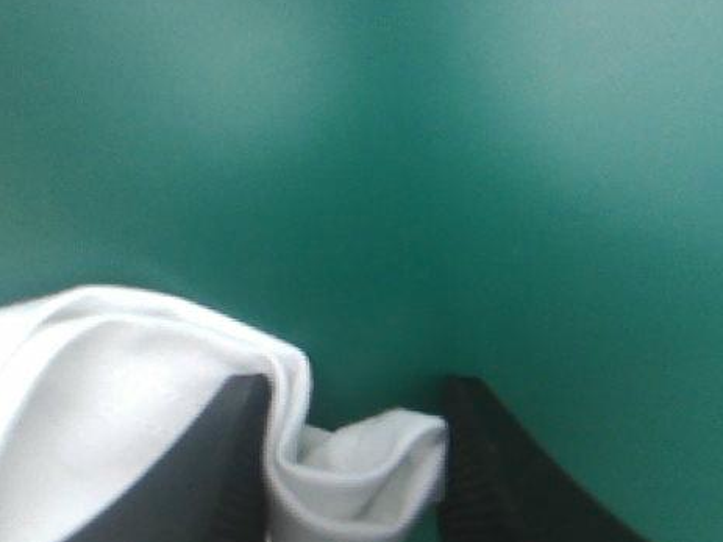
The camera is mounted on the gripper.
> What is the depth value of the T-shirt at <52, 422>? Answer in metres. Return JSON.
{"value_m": 0.112}
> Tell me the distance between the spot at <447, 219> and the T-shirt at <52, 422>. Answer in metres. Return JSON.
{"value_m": 0.064}
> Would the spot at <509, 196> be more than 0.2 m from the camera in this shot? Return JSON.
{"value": false}
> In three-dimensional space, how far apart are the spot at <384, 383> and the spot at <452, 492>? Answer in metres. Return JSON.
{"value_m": 0.021}
